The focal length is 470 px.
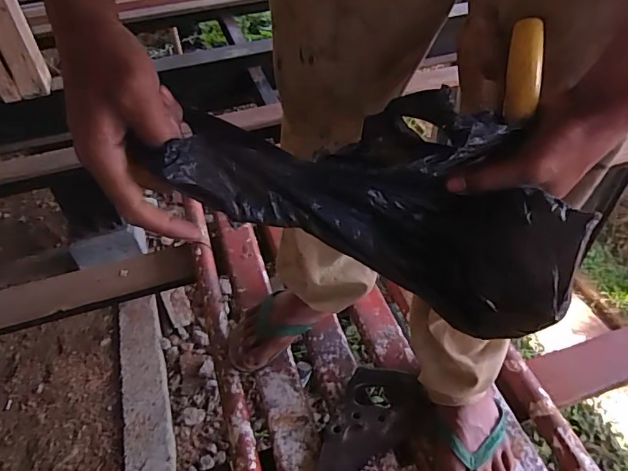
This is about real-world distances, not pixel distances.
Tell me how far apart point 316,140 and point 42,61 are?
156.3cm

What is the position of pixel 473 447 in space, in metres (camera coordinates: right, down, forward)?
(0.225, 0.300, 0.670)

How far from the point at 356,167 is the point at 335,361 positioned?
0.522 metres

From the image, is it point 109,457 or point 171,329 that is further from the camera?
point 171,329

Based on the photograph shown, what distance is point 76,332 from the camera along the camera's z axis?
2.069 metres

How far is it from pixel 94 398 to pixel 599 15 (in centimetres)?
202.9

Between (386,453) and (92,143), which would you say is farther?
(386,453)

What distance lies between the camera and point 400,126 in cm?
38.6

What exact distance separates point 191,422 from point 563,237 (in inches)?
69.14

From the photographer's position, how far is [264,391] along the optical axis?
0.779 m

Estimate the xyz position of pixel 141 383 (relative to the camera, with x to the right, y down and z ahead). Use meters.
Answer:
(-0.694, 0.592, 1.865)

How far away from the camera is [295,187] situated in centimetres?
38.1

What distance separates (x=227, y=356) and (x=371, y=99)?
51.4 cm

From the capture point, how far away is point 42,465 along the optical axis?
166.1cm

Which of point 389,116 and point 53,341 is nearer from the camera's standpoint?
point 389,116

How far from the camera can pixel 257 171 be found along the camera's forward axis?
37.7 centimetres

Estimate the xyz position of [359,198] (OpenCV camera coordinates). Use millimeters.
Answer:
(37, -31, 391)

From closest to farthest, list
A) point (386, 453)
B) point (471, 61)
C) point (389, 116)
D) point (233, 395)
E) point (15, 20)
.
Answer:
point (389, 116) < point (471, 61) < point (386, 453) < point (233, 395) < point (15, 20)

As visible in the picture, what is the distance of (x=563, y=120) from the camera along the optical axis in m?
0.361

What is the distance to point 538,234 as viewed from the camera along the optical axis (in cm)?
33.6

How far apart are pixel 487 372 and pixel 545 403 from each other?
16.7 cm

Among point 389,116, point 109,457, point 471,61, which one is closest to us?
point 389,116

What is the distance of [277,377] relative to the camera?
0.793 metres
